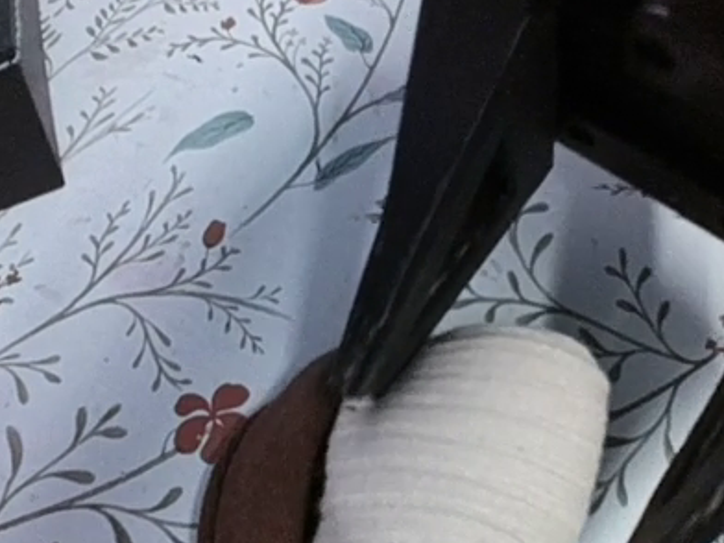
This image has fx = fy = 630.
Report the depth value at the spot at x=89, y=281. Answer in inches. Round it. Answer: 6 inches
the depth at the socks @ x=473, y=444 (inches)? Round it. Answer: 4 inches
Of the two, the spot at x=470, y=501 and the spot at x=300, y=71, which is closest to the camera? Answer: the spot at x=470, y=501
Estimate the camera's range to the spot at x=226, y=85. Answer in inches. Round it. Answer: 7 inches
